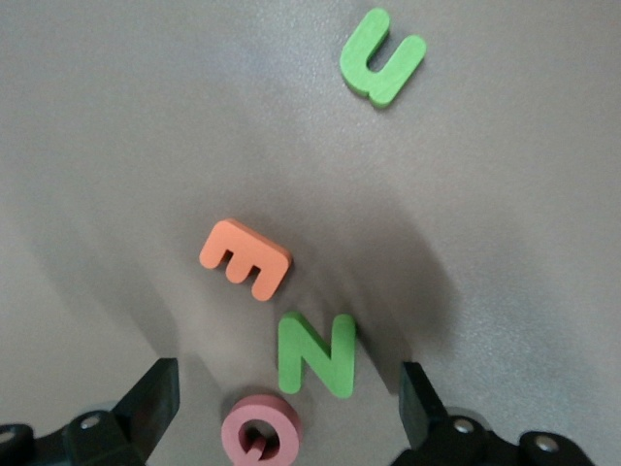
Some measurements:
Input: Looking at this photo, what's the depth of pixel (183, 126)? No need to be exact. Tell me briefly.
Output: The camera sees pixel (183, 126) at a depth of 0.14 m.
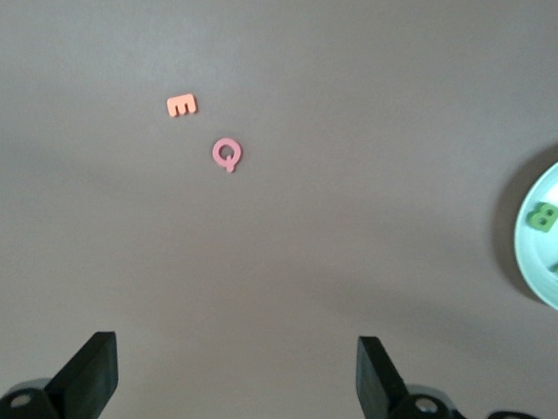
Input: Looking at this photo, what's the depth of pixel (485, 118)? No need to be exact. Tell me briefly.
Output: The camera sees pixel (485, 118) at a depth of 0.45 m.
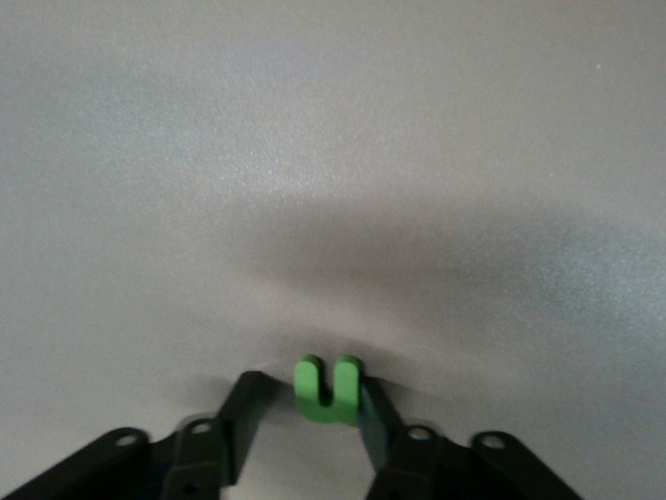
Input: Looking at this photo, what's the depth of pixel (307, 39)? No need to be exact. Tell me briefly.
Output: The camera sees pixel (307, 39) at a depth of 0.14 m.
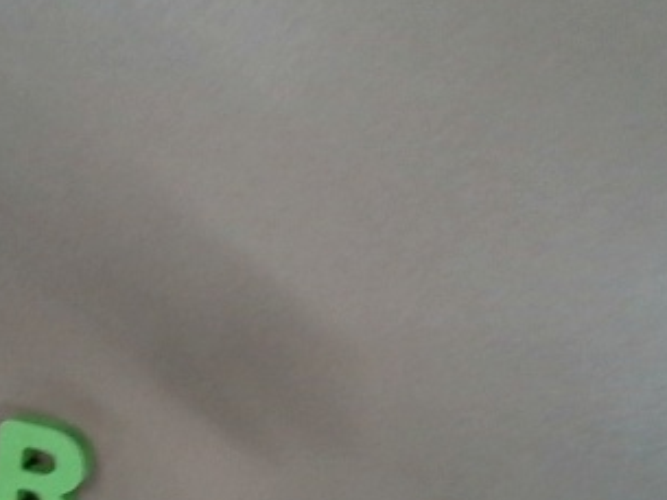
Input: Looking at this photo, what's the depth of pixel (230, 284)? No need to be exact. Tell me briefly.
Output: The camera sees pixel (230, 284) at a depth of 0.21 m.
